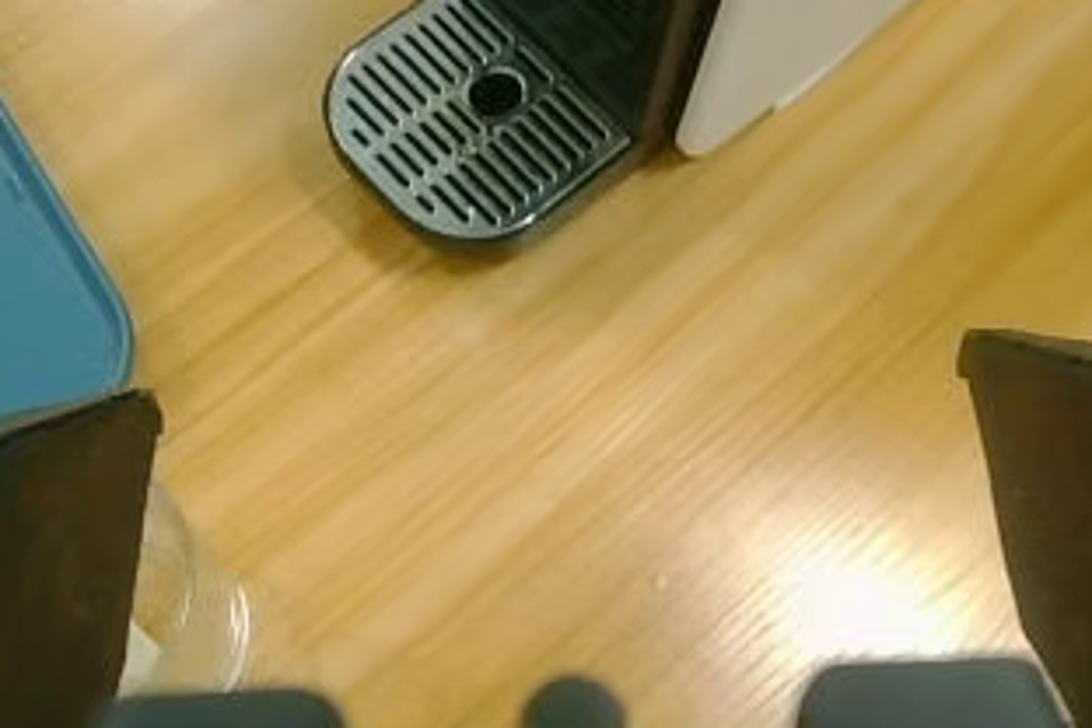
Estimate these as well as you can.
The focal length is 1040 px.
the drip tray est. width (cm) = 8.2
